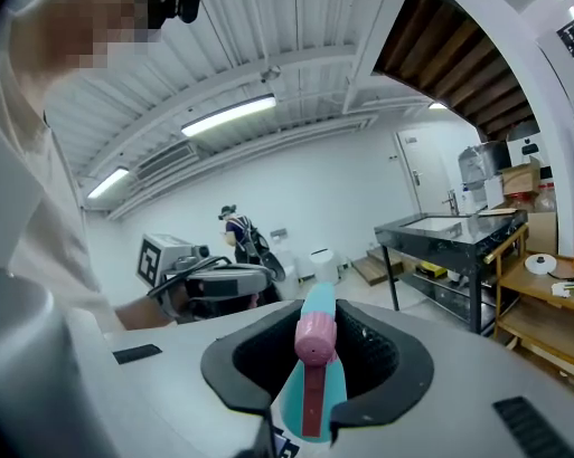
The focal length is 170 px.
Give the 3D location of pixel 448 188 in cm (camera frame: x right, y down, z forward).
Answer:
(336.3, -85.0, 252.0)

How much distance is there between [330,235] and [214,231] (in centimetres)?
218.9

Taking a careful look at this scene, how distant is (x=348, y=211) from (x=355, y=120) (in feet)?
5.378

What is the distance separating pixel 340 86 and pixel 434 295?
9.278 ft

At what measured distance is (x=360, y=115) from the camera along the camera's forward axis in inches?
92.18

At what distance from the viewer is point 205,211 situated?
3.215 meters

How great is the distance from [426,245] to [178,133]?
317.1 cm

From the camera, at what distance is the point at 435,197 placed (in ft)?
8.494

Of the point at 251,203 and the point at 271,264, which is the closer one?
the point at 271,264

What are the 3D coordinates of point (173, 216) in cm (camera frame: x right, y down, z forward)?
(-236.3, -24.1, 331.5)

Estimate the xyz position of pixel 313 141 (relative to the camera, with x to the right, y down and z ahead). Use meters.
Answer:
(0.457, -1.633, 2.874)

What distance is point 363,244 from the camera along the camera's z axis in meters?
2.883

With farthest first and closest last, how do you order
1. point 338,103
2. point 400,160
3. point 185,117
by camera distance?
1. point 400,160
2. point 338,103
3. point 185,117

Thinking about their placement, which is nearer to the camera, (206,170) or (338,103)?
(338,103)

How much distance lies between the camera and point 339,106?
2.456m

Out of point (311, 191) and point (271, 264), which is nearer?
point (271, 264)

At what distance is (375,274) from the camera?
205.2cm

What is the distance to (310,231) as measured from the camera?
2.995m

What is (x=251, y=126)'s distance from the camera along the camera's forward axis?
2.614 m

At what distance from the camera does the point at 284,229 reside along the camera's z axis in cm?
304.7

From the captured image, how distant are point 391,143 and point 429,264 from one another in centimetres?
268.8

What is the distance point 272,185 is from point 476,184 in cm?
303.6

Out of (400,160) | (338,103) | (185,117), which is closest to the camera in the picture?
(185,117)
